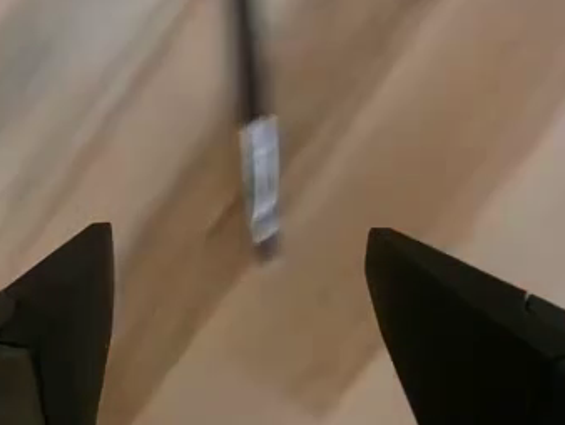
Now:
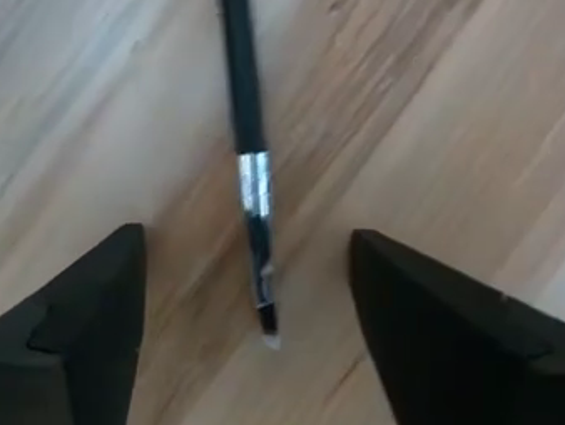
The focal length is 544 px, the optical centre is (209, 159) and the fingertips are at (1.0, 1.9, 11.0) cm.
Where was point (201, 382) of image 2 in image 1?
[214, 302]
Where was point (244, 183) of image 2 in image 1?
[243, 152]
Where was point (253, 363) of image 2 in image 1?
[255, 288]
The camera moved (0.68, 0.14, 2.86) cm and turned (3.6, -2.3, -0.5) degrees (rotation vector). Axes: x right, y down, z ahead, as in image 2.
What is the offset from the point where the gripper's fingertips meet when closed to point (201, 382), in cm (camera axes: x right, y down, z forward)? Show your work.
Same point in image 1: (214, 302)
Lens distortion: small
Corrected for the turn = (214, 302) rotated by (-3.6, 2.3, 0.5) degrees = (235, 340)
Disparity in y = 340 - 382 = -42 px
Pixels from centre = 340 - 159 = 181 px
Depth = (focal length × move down - pixels from centre × move ahead) / disparity = (544 × 0.14 - 181 × 2.86) / (-42) = (76.16 - 517.66) / (-42) = -441.5 / (-42) = 10.5 cm
Right of the camera = (x - centre x) × depth / focal length = (201 - 209) × 10.5 / 544 = -0.2 cm
Down from the camera = (y - centre y) × depth / focal length = (382 - 159) × 10.5 / 544 = 4.3 cm
From the fingertips = (right, down, depth) - fingertips = (-0.2, 4.3, 10.5) - (1.0, 1.9, 11.0) = (-1.2, 2.4, -0.5) cm
Would the fingertips close on that exact spot? no
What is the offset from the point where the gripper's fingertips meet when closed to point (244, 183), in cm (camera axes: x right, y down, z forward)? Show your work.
Same point in image 1: (243, 152)
Lens distortion: small
Corrected for the turn = (243, 152) rotated by (-3.6, 2.3, 0.5) degrees = (265, 187)
Disparity in x = 265 - 244 = 21 px
Pixels from centre = 265 - 209 = 56 px
Depth = (focal length × move right - pixels from centre × move ahead) / disparity = (544 × 0.68 - 56 × 2.86) / 21 = (369.92 - 160.16) / 21 = 209.76 / 21 = 10.0 cm
Right of the camera = (x - centre x) × depth / focal length = (244 - 209) × 10.0 / 544 = 0.6 cm
Down from the camera = (y - centre y) × depth / focal length = (183 - 159) × 10.0 / 544 = 0.4 cm
From the fingertips = (right, down, depth) - fingertips = (0.6, 0.4, 10.0) - (1.0, 1.9, 11.0) = (-0.4, -1.5, -1.0) cm
Would the fingertips close on that exact spot? maybe
